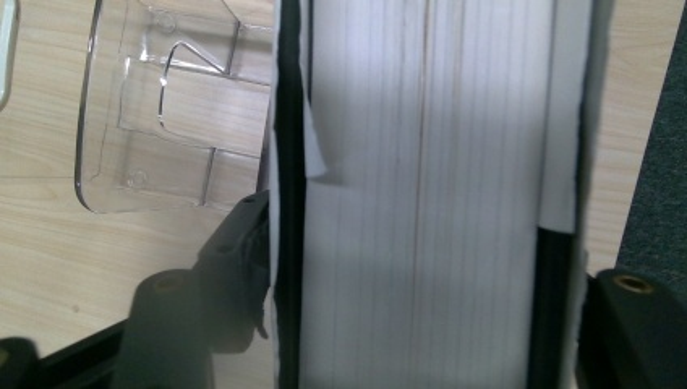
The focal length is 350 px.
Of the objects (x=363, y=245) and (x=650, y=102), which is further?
(x=650, y=102)

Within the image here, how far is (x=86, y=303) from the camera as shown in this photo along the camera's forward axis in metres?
0.286

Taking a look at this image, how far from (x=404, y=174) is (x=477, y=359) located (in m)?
0.037

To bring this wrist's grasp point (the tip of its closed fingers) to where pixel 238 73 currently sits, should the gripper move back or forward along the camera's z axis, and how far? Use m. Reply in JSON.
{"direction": "forward", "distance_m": 0.155}

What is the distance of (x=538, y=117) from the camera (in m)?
0.062

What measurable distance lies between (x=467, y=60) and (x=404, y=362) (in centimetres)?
5.7

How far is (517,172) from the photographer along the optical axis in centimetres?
6.3

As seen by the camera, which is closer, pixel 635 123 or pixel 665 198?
pixel 635 123

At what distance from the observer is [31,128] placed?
0.937ft

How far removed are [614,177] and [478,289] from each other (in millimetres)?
247

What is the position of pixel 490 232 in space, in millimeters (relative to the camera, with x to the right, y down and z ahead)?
(27, 7, 64)

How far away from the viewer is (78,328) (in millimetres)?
287

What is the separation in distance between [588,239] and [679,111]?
896 millimetres

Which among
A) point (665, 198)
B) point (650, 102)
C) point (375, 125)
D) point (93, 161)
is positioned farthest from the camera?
point (665, 198)

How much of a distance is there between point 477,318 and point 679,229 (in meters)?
1.118

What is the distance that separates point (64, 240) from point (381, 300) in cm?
32.3

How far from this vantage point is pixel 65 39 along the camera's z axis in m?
0.280

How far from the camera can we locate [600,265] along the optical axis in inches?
9.78

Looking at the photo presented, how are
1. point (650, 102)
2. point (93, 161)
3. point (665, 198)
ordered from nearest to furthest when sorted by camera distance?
1. point (650, 102)
2. point (93, 161)
3. point (665, 198)

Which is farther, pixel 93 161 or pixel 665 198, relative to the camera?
pixel 665 198

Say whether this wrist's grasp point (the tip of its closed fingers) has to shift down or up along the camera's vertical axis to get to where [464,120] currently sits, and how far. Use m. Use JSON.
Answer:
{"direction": "up", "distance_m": 0.020}

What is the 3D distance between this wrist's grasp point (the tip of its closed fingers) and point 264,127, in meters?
0.179

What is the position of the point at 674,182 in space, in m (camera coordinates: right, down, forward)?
(0.804, -0.028, 0.848)

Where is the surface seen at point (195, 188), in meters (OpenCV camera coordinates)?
(-0.115, -0.004, 0.274)

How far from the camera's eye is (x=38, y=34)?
282 mm

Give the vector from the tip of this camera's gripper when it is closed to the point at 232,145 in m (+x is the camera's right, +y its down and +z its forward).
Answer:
(-0.094, -0.044, 0.158)

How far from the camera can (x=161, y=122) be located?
275mm
